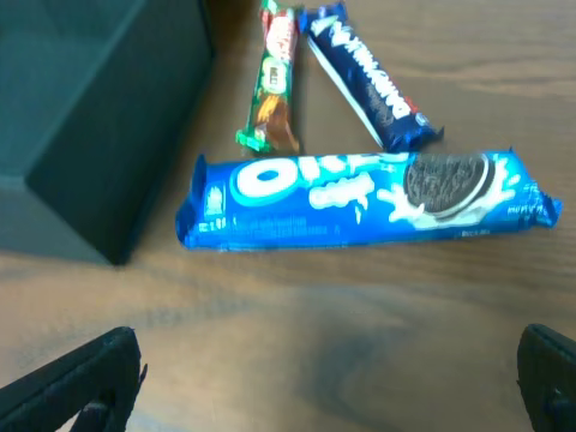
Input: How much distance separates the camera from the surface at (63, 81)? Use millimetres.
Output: About 288 mm.
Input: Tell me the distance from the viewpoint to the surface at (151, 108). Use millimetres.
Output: It's roughly 222 mm from the lens.
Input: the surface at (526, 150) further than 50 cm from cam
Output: no
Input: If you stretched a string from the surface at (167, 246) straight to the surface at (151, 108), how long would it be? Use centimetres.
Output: 7.7 cm or so.
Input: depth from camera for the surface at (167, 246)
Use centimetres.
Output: About 21.8 cm from the camera.
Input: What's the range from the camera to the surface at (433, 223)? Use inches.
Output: Somewhere near 7.2 in.
